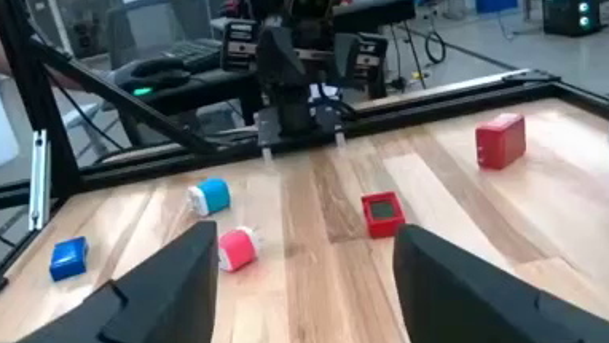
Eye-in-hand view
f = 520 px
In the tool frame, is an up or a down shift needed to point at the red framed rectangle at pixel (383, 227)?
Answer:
down
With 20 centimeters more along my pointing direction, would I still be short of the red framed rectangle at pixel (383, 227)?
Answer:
yes
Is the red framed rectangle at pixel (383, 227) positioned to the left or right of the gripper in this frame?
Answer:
right
